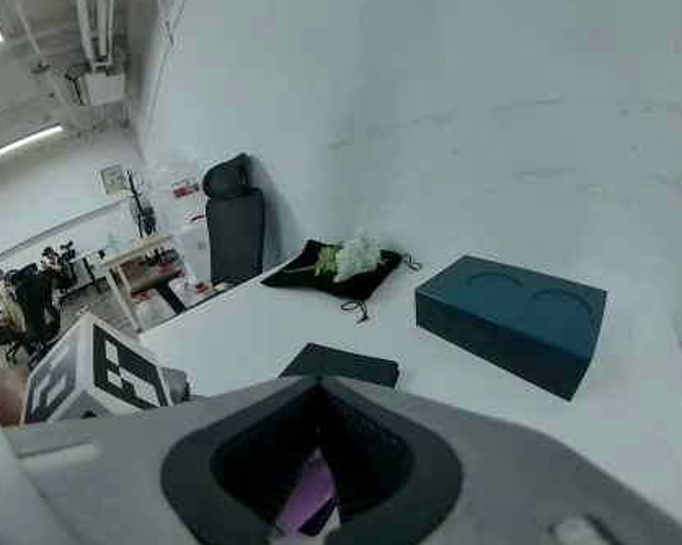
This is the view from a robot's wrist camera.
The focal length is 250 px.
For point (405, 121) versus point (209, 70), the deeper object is point (209, 70).
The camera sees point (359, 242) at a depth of 541 mm.
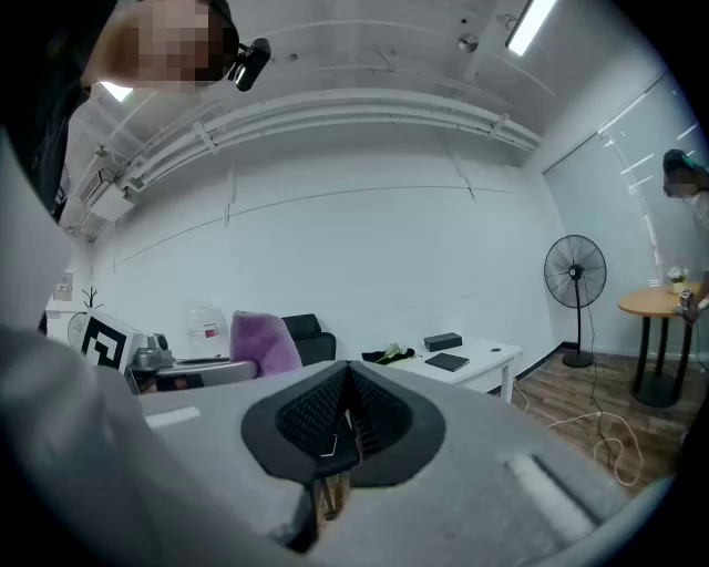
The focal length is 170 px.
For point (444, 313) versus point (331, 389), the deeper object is point (444, 313).
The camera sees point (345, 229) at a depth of 1306 mm.
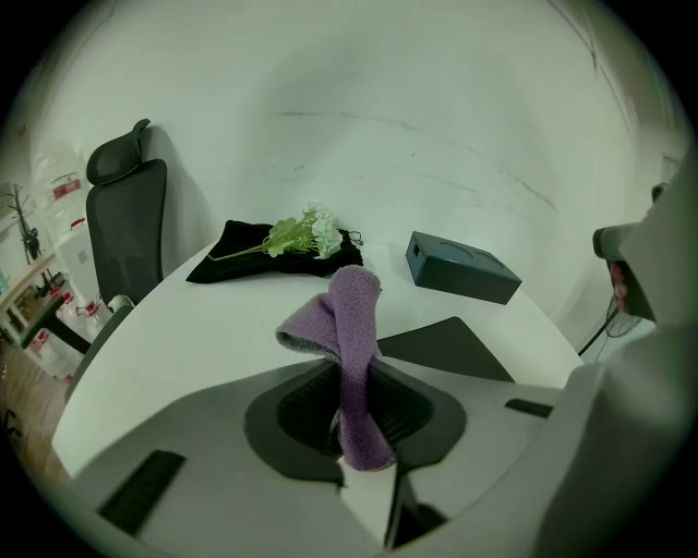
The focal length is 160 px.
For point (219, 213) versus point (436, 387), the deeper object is point (219, 213).
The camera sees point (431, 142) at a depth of 320 mm.
